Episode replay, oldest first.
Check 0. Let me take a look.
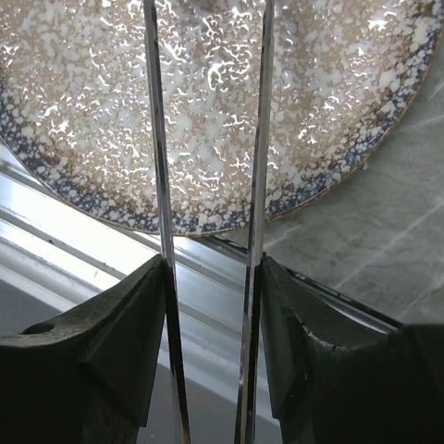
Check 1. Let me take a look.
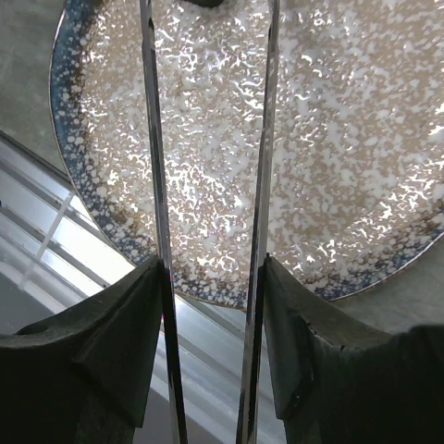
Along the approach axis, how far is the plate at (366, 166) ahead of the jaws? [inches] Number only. 3.0
